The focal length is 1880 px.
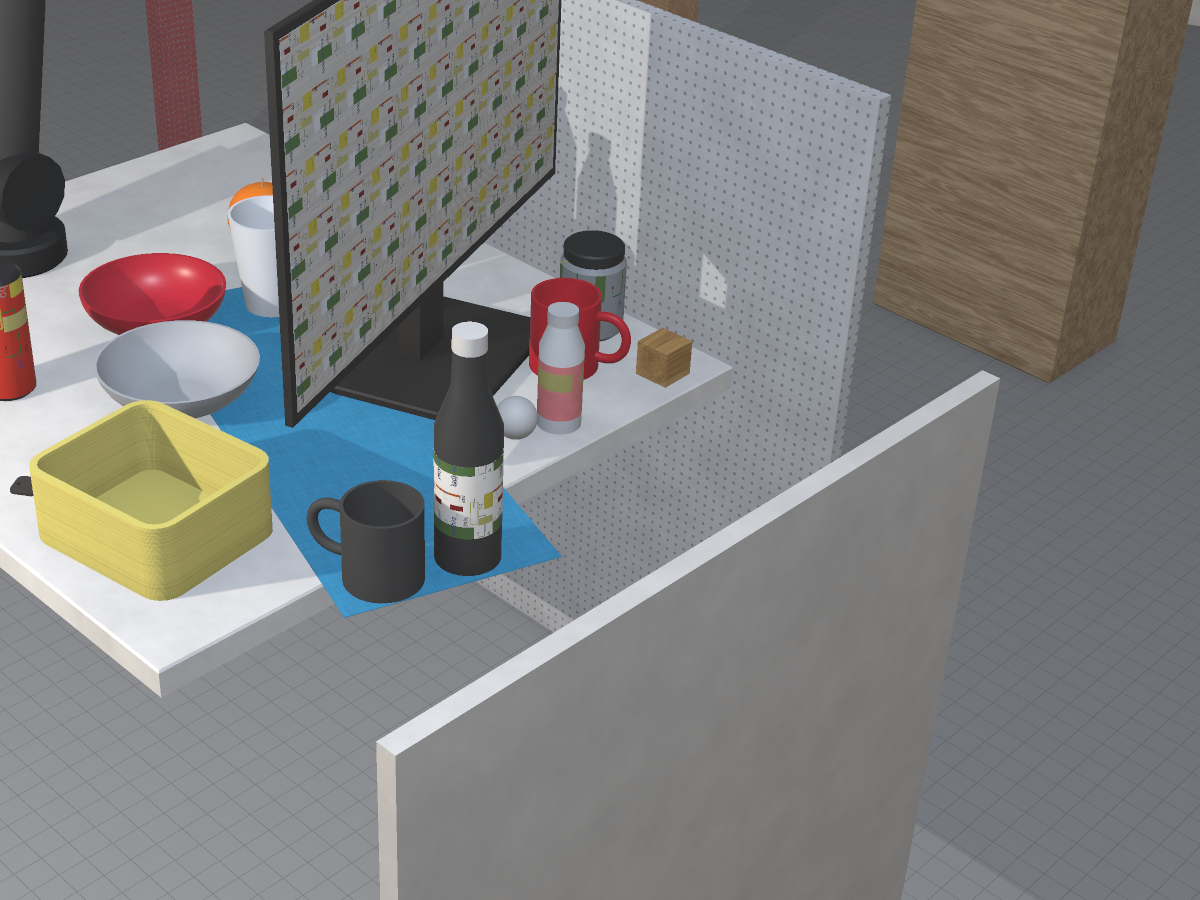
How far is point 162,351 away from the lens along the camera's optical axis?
1.911 metres

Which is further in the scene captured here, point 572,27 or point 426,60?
point 572,27

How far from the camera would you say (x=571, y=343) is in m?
1.805

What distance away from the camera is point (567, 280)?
1950mm

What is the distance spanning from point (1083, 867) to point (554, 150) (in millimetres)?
1120

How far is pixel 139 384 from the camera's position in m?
1.883

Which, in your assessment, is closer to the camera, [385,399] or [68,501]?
[68,501]

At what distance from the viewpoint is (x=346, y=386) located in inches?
74.45

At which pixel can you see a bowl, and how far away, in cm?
(178,365), 191.1 cm

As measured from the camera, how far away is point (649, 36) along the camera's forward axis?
2.152 m

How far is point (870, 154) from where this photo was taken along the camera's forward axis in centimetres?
199.3

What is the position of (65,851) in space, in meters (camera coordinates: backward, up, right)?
(-2.325, -0.496, -0.660)

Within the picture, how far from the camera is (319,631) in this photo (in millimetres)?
2704

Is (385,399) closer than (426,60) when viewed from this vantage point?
No

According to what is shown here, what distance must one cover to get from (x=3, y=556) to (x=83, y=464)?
0.107 m

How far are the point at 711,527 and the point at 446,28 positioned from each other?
84.4 cm

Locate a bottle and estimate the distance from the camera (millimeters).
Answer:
[561, 371], 1815 millimeters

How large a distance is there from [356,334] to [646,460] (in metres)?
0.749

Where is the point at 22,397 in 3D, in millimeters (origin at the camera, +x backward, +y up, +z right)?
(-1863, 52, -571)
